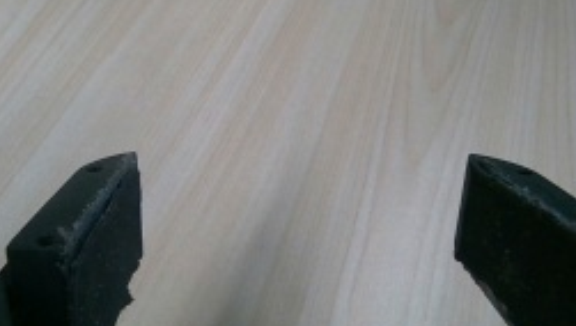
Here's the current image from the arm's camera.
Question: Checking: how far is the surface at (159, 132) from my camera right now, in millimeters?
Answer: I'd estimate 167 millimeters.

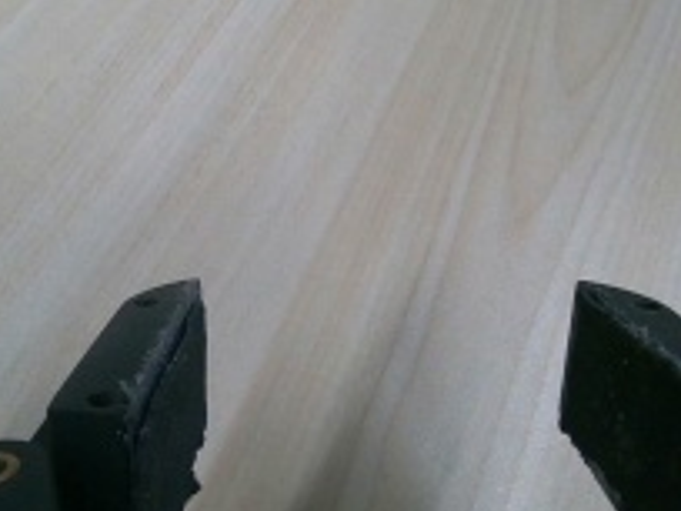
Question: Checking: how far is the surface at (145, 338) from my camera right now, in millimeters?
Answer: I'd estimate 83 millimeters.

